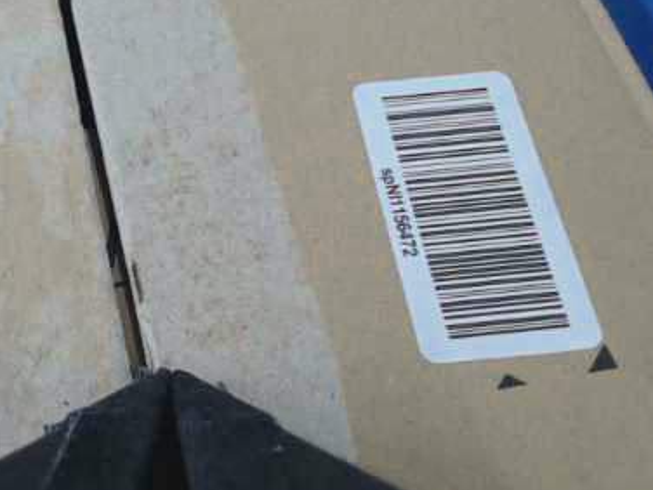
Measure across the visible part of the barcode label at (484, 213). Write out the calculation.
True size ≈ 2.9 cm
Edge pixels: (391, 238), (551, 196)
Size in the image = √((551 - 391)² + (238 - 196)²) = 165 px
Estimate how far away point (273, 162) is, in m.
0.19
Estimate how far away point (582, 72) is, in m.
0.20
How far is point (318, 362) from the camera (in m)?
0.17
